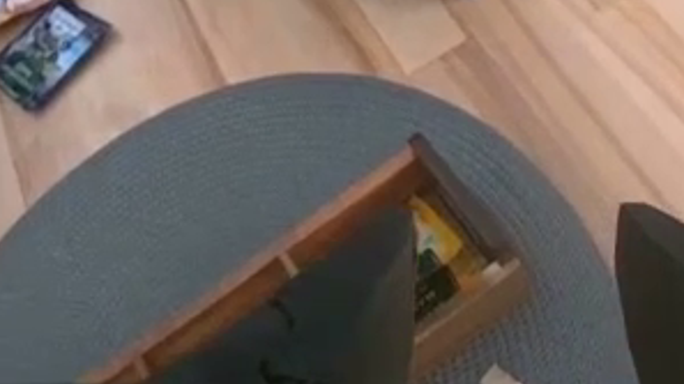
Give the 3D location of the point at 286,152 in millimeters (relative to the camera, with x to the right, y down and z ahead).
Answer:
(-29, -23, 430)

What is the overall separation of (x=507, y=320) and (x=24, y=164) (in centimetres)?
31.1

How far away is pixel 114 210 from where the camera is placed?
0.45 metres

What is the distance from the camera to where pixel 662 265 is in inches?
3.35

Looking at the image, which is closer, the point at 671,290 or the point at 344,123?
the point at 671,290

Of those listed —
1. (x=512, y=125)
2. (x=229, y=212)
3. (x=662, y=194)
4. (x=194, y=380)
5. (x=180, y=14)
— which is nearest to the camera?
(x=194, y=380)

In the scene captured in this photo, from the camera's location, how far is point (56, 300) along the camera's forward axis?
0.44m

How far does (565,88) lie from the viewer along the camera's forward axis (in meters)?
0.39

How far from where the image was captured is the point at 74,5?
1.719 feet

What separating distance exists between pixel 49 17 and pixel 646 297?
50.8 cm

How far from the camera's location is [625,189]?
0.36m

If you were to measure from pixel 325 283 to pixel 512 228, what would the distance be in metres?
0.30

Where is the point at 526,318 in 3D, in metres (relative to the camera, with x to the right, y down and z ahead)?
(0.087, 0.059, 0.352)

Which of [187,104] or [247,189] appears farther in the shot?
[187,104]

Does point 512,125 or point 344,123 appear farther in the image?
point 344,123

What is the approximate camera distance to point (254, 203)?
0.42 meters

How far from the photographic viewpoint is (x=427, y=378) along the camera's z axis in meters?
0.36

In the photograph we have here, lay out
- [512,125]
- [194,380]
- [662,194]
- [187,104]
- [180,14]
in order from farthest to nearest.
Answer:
[180,14], [187,104], [512,125], [662,194], [194,380]

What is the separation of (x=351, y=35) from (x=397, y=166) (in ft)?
0.44

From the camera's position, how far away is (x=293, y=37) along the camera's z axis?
464 millimetres

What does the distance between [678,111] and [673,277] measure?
12.62 inches

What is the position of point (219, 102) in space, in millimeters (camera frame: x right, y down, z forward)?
(-71, -55, 459)

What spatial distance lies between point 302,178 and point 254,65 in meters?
0.09
